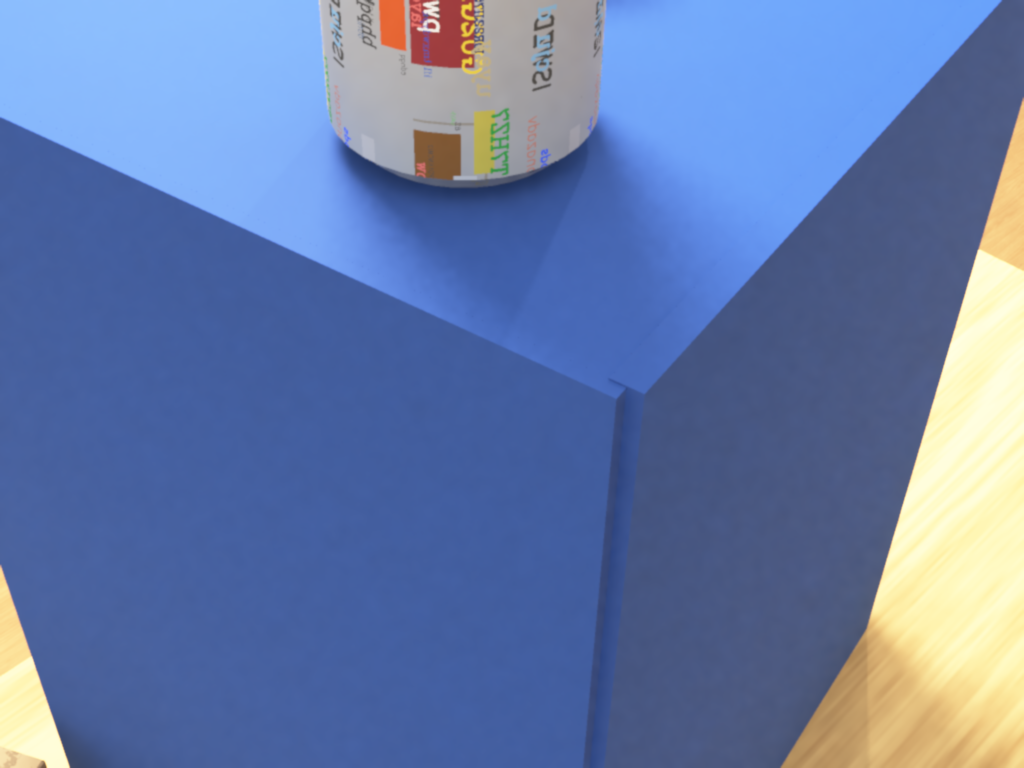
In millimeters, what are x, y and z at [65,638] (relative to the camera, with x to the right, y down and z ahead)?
(-151, 86, 485)

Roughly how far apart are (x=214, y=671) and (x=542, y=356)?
0.210 meters

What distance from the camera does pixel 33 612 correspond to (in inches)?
19.23

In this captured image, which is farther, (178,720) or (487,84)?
(178,720)

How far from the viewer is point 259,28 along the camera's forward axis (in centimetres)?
35.4

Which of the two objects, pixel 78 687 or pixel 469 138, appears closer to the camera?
pixel 469 138

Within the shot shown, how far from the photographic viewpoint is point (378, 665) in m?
0.366

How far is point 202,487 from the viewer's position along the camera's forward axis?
1.203ft

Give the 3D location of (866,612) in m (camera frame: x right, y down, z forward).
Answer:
(0.150, 0.097, 0.607)

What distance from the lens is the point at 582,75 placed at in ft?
0.967

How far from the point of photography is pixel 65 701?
20.52 inches

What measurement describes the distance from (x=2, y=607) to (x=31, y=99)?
1609 millimetres

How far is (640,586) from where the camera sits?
30.3 centimetres

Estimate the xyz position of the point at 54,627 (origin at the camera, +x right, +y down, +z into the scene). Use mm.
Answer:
(-155, 82, 485)

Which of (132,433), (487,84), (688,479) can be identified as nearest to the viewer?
(487,84)

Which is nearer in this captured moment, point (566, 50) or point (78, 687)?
point (566, 50)

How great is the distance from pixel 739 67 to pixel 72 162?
0.156 meters

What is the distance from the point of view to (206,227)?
300 mm

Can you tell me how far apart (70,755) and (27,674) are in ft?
0.205

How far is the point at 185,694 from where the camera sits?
0.452 meters

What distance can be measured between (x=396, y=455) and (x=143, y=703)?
216mm

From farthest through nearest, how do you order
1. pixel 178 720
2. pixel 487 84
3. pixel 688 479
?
pixel 178 720 → pixel 688 479 → pixel 487 84

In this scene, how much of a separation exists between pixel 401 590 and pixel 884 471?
0.230 metres
